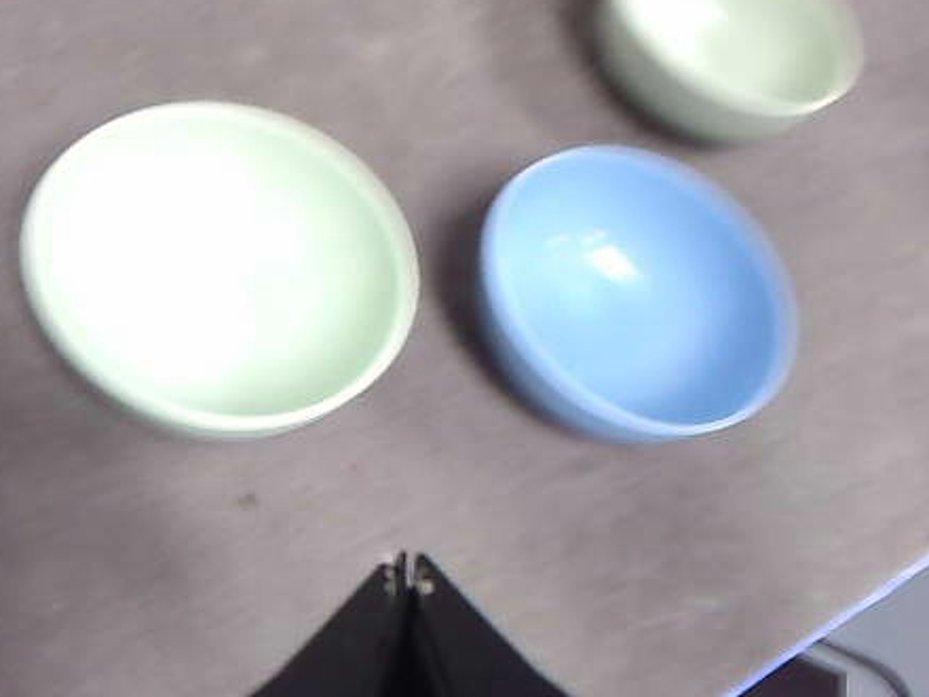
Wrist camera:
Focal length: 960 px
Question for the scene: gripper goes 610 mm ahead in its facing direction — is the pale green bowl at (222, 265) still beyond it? no
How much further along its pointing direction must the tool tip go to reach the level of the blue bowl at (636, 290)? 325 mm
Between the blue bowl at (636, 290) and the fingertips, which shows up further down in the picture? the fingertips
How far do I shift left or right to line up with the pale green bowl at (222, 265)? left: 76 mm
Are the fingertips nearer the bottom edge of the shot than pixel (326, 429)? yes
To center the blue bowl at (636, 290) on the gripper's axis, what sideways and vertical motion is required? right: 108 mm; down: 40 mm
